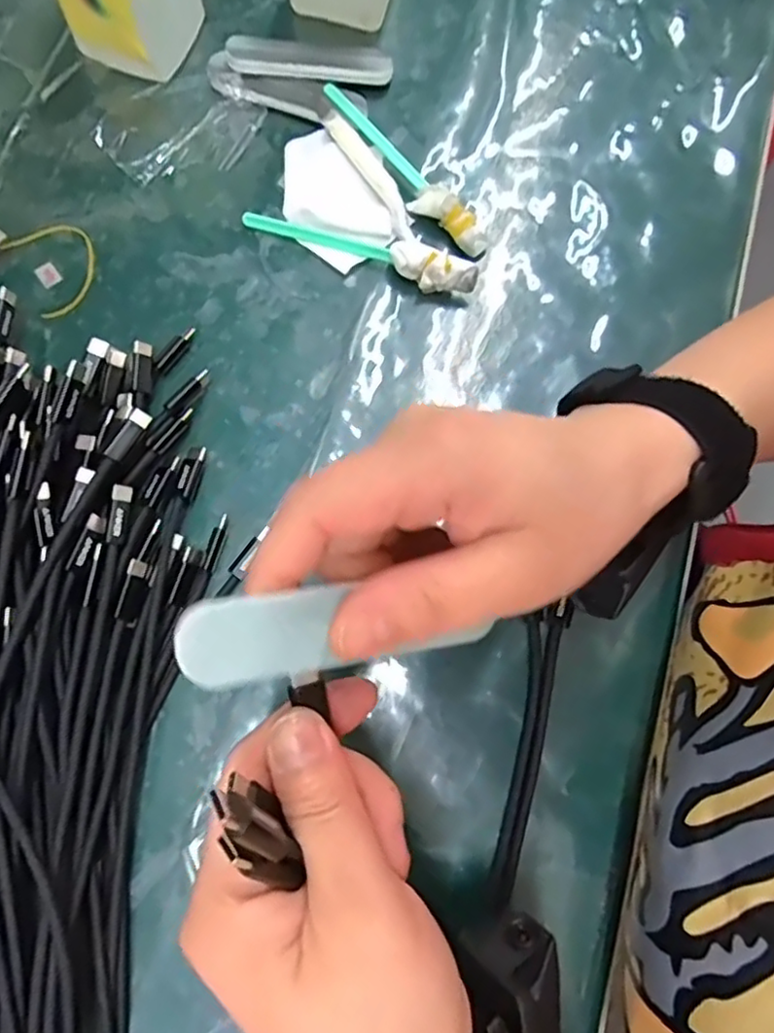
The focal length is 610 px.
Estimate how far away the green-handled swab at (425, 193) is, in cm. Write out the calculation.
Opposite edges: (326, 96), (488, 244)
Actual span ≈ 11.3 cm
Span in the image = √((488 − 326)² + (244 − 96)²) = 219 px
Distance = focal length × actual span ÷ span in the image = 610 × 11.3 ÷ 219 = 31.5 cm
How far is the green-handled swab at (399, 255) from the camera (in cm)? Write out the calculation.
Opposite edges: (246, 213), (464, 294)
Actual span ≈ 11.6 cm
Span in the image = √((464 − 246)² + (294 − 213)²) = 233 px
Distance = focal length × actual span ÷ span in the image = 610 × 11.6 ÷ 233 = 30.4 cm
